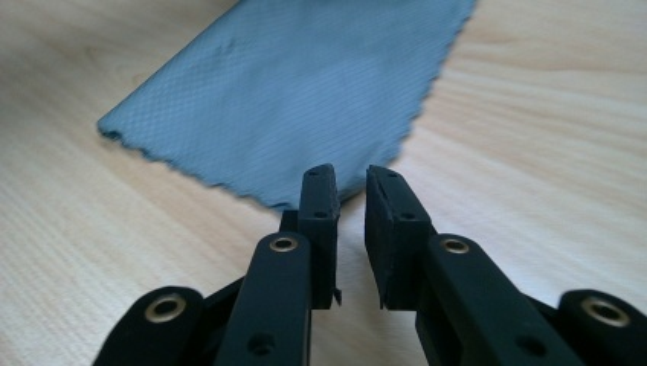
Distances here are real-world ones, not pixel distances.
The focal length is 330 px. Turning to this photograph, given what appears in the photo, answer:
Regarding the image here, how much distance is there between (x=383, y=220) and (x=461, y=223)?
2.11 inches

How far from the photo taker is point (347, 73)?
0.163m

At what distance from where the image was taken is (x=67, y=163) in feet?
0.478

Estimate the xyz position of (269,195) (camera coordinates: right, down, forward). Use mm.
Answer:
(-21, 5, 130)

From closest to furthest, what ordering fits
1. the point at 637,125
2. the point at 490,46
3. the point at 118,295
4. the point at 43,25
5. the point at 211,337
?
the point at 211,337
the point at 118,295
the point at 637,125
the point at 490,46
the point at 43,25

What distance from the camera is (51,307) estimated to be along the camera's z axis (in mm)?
112

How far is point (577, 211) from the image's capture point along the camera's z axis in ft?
0.391

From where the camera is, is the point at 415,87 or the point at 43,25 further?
the point at 43,25

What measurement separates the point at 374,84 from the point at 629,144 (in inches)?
4.22

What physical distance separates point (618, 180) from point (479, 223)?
0.190 ft

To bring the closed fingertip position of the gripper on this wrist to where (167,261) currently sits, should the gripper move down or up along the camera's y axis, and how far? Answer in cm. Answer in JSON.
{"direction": "down", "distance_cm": 2.2}

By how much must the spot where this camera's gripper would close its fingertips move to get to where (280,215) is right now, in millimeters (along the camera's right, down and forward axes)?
(-25, 6, 13)

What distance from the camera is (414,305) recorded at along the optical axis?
7.5cm

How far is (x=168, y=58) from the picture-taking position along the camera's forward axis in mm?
181

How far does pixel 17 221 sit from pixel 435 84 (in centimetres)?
18.8

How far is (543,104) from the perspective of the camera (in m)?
0.148

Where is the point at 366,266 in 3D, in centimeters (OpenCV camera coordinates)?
(1.5, 2.9, 11.3)

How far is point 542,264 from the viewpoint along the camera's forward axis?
11.0 cm

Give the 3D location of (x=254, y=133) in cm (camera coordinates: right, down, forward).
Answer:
(-3.1, -2.2, 14.8)

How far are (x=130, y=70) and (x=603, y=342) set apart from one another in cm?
21.2

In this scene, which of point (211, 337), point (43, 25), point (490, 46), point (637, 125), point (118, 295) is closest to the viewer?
point (211, 337)

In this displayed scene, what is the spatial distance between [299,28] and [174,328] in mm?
171

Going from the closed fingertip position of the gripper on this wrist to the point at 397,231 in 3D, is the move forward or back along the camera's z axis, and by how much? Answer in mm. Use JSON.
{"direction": "back", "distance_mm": 40}

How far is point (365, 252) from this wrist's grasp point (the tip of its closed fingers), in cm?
1.9

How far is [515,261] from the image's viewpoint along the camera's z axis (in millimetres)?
111

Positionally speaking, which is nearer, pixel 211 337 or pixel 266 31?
pixel 211 337
